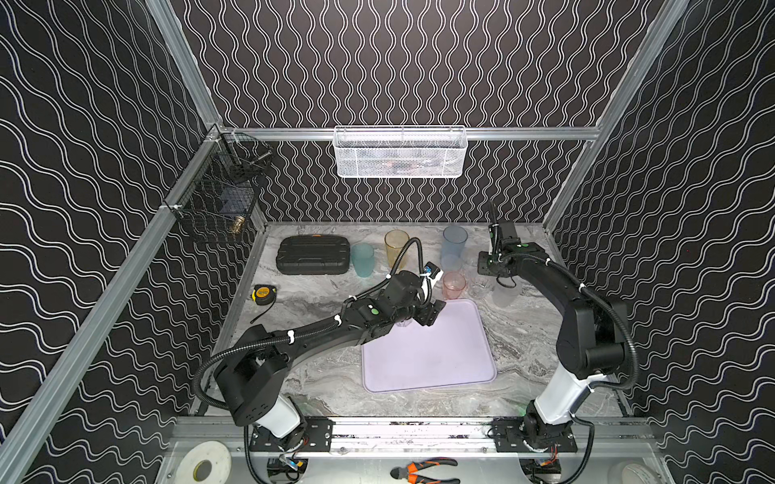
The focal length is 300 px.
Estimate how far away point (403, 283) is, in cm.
61.2
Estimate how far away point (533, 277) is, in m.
0.625
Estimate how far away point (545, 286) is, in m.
0.591
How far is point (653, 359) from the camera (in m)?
0.753
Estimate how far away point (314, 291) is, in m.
1.033
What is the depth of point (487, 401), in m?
0.814
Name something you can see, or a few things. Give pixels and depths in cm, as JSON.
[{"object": "black plastic tool case", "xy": [298, 255], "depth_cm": 104.0}, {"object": "white wire mesh basket", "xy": [411, 157], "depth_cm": 62.2}]
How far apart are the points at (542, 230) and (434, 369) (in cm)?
75.1
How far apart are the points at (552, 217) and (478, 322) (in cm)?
57.6
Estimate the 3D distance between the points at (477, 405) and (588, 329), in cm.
43.3
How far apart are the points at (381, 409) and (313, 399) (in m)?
0.188
